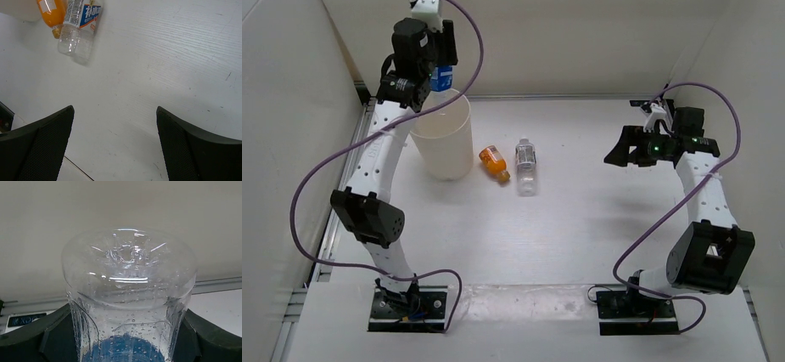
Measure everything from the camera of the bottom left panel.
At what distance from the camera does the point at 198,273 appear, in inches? It's 23.1 in away.
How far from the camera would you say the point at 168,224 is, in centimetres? The point at 168,224 sits about 42.6 cm away.
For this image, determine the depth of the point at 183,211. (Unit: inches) I'd say 15.8 in.
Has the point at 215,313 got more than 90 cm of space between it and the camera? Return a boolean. False
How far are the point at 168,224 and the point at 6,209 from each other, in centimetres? It's about 31.0 cm.
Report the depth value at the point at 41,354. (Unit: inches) That's 3.1 in.
